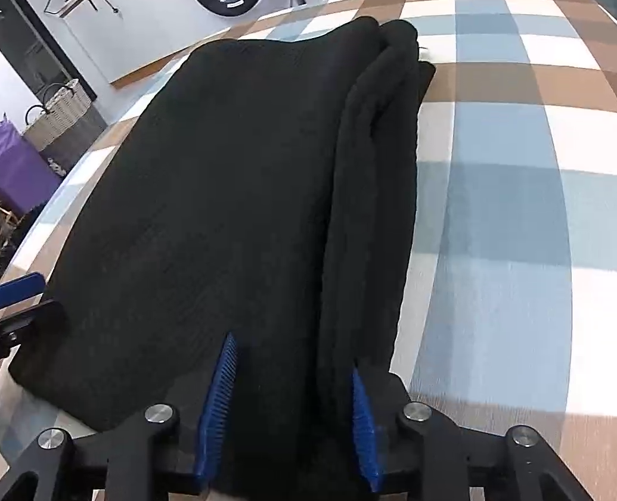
the tablecloth at pixel (536, 201) / point (353, 254) distance - 11.5 centimeters
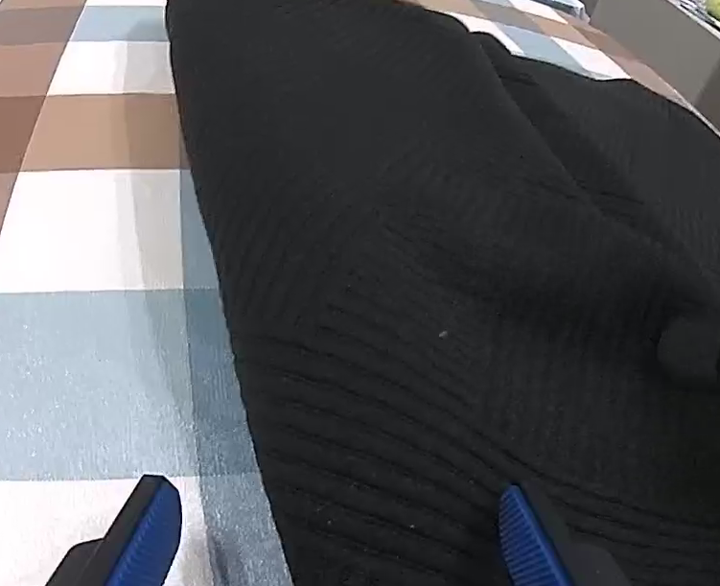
point (306, 422) / point (283, 400) distance - 0.8 centimeters
